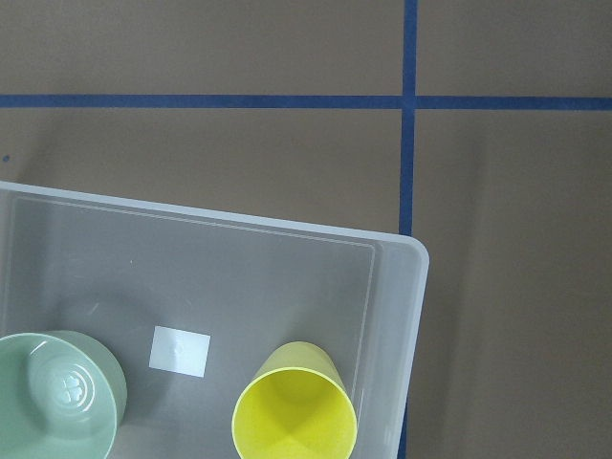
What's the depth to the white label seen at <179, 351>, in centimetres? Leave out the unit. 35.5
Quick one: depth of the mint-green bowl seen at <62, 382>, in centimetres? Leave out the unit. 35.8
I'd like the distance from the camera to the yellow cup seen at <294, 411>. Use centimetres. Leave out the unit. 33.3
Teleop here, how wide is the white label seen at <179, 351> so I can set the jaws, in centimetres? Leave out the unit. 4.4
